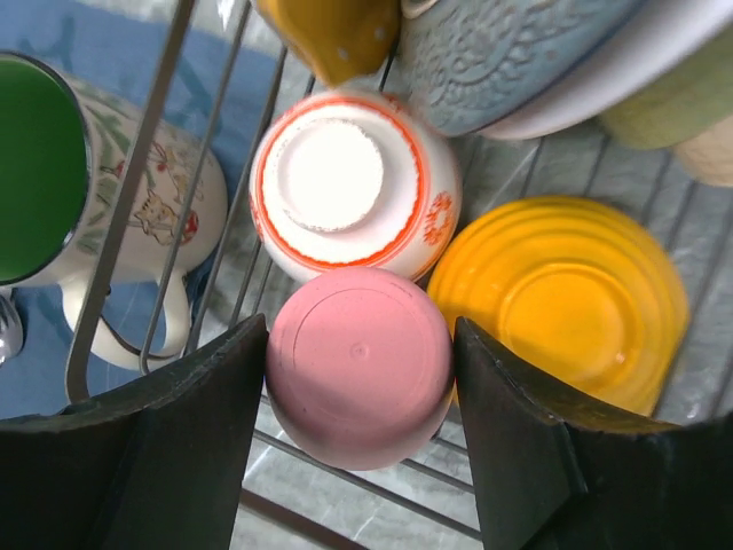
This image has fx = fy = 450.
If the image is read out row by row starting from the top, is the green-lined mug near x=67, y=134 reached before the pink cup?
yes

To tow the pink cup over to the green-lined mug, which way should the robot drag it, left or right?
left

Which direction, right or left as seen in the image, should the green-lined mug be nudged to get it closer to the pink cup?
right

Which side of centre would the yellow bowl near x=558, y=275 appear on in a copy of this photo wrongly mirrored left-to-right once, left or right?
left

